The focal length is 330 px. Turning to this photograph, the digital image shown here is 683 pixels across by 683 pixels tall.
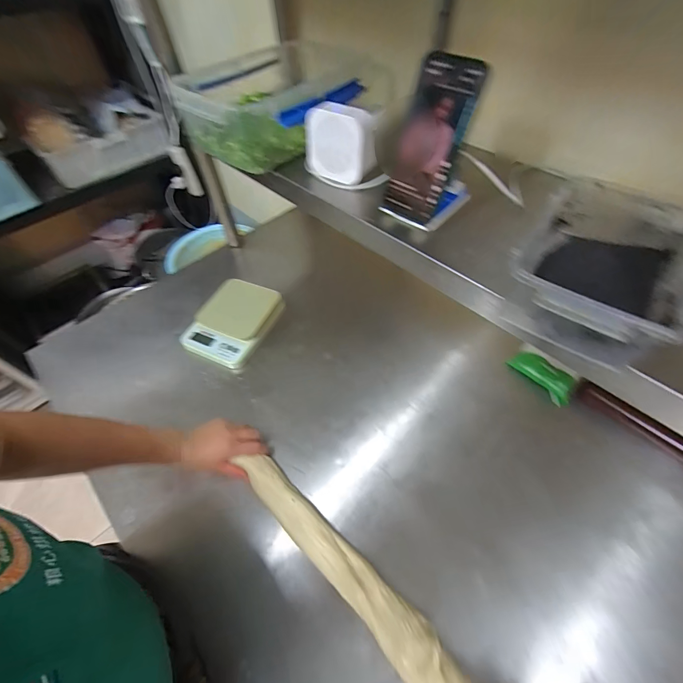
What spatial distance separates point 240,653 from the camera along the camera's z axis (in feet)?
1.363

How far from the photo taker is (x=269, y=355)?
69.1 centimetres

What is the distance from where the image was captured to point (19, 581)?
192mm

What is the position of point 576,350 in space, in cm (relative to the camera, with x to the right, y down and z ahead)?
(21.8, 0.8, 30.7)

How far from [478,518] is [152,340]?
2.419 feet

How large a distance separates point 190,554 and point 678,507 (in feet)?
2.440

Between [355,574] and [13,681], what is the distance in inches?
13.71

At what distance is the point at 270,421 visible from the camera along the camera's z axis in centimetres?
60.1

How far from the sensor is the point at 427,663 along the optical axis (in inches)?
14.75

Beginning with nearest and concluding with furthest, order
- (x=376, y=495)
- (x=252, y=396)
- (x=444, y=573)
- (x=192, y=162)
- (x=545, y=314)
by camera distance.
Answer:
(x=545, y=314) < (x=444, y=573) < (x=376, y=495) < (x=252, y=396) < (x=192, y=162)

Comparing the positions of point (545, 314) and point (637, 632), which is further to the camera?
point (637, 632)

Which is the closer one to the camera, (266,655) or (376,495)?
(266,655)

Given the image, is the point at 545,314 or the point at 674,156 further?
the point at 674,156

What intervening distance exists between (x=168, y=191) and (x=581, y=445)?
5.747 ft

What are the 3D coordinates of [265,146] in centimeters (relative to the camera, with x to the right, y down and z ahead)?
(-11.6, -29.8, 50.6)

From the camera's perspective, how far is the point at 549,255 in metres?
0.398

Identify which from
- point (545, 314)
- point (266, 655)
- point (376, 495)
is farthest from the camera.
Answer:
point (376, 495)

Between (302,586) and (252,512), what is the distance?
0.399 feet

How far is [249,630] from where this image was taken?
1.408ft

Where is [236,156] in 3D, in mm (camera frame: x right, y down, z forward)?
(-166, -295, 527)

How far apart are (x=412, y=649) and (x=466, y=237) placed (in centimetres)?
51.9

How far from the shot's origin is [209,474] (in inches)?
21.40

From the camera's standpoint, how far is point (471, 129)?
0.530m
